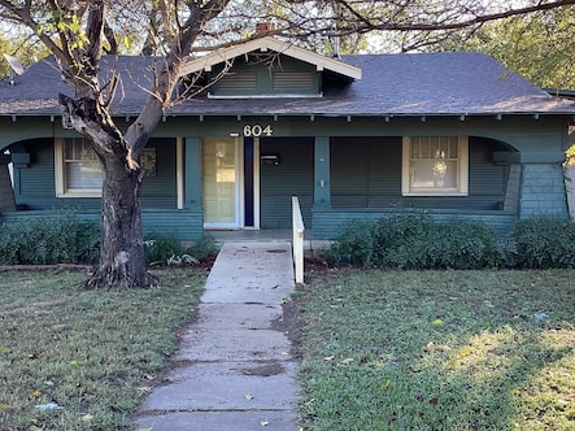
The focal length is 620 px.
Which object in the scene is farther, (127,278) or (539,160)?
(539,160)

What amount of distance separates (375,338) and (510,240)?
5456 millimetres

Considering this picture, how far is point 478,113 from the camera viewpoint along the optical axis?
1109 cm

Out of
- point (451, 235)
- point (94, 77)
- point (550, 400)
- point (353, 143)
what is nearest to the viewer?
point (550, 400)

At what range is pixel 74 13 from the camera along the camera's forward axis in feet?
24.8

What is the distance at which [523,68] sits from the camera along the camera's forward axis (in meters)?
21.2

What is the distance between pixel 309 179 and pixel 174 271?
4905 millimetres

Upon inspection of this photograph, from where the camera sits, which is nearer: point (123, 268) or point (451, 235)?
point (123, 268)

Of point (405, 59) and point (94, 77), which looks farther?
point (405, 59)

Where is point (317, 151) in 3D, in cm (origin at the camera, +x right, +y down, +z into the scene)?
(57, -124, 1190)

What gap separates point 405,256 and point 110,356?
6.14 meters

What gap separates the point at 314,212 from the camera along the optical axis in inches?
458

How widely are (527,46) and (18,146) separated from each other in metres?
14.8

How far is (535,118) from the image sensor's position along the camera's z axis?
1137cm

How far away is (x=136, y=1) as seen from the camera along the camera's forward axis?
731 cm

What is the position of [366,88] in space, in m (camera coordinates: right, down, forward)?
(1.67, -2.67, 13.03)

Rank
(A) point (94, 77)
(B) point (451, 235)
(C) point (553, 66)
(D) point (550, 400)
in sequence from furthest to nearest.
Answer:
(C) point (553, 66) → (B) point (451, 235) → (A) point (94, 77) → (D) point (550, 400)

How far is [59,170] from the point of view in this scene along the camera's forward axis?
13.5 meters

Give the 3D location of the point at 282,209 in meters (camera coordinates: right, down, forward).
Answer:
(-0.12, -0.14, 14.05)

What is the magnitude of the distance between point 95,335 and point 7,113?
6473mm

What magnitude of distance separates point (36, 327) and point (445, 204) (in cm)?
937

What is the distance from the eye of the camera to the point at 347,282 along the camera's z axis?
9.22 m

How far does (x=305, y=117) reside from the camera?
1168cm
